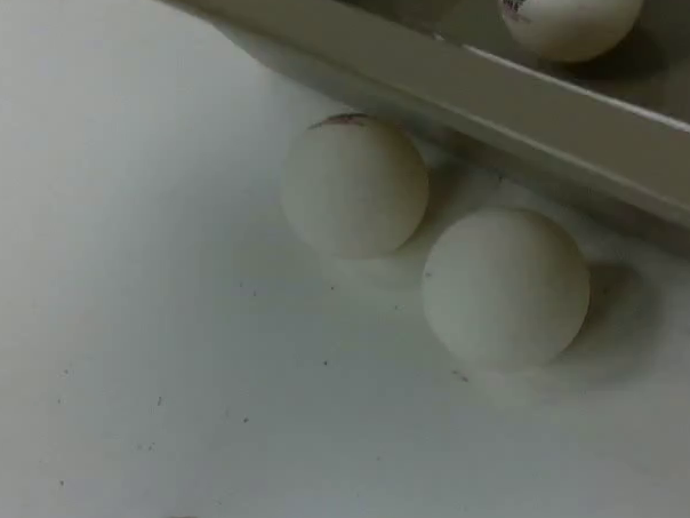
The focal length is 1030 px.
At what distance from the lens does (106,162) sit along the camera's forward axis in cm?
36.6

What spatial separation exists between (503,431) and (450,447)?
0.045 ft

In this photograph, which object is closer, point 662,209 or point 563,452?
point 662,209

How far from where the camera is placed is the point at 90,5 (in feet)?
1.39

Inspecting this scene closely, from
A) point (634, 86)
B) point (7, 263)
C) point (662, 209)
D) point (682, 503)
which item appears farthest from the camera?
point (7, 263)

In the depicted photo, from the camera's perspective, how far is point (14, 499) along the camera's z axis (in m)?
0.30

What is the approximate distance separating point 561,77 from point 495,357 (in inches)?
3.96

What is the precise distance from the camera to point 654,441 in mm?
233

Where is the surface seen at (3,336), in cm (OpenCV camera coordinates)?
(-10.7, 2.5, 33.9)

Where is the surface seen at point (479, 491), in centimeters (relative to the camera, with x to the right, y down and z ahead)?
(3.2, 5.6, 24.3)

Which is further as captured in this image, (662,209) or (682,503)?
(682,503)

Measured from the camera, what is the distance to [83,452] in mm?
300

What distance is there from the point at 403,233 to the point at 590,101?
0.340 ft

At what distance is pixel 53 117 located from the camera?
15.43 inches

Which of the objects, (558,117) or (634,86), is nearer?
(558,117)

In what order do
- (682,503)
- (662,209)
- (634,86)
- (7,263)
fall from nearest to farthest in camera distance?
(662,209)
(682,503)
(634,86)
(7,263)

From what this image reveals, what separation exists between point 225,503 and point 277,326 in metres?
0.05

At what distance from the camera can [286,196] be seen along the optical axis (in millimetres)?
281

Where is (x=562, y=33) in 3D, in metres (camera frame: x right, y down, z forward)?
(0.059, -0.061, 0.280)

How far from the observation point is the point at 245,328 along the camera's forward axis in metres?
0.30

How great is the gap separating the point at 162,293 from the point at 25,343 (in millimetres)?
48

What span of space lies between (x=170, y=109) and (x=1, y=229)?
0.07 metres

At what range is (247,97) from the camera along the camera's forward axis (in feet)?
1.17
